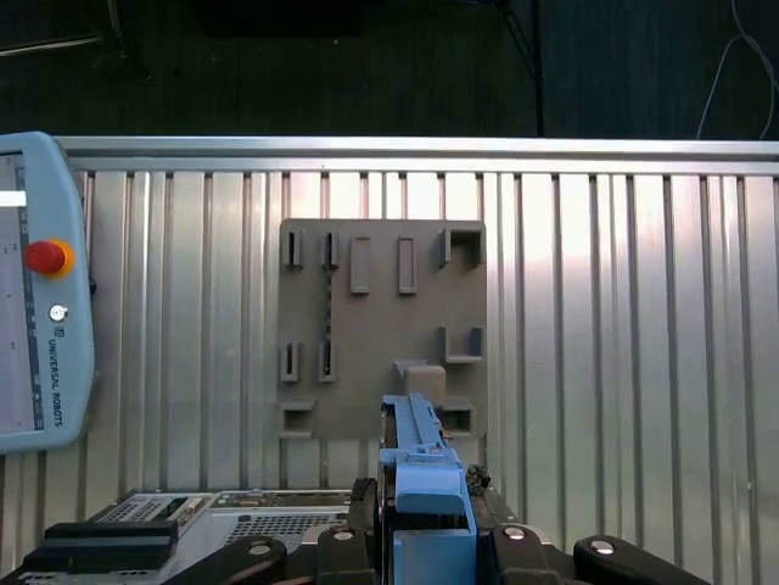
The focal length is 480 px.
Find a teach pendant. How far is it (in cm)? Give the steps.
Location: (35, 291)
Opposite edges: (47, 135), (47, 449)
Size in pixels = 449 - 135 = 314 px
Actual size ≈ 28.8 cm
Distance from the camera = focal length × actual size / size in pixels = 480 × 28.8 / 314 = 44.0 cm
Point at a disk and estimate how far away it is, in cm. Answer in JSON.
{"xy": [425, 483], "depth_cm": 12.7}
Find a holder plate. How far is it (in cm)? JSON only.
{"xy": [377, 329], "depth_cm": 47.3}
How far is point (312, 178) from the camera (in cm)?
48.9
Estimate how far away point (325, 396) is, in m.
0.47
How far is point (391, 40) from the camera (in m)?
1.33
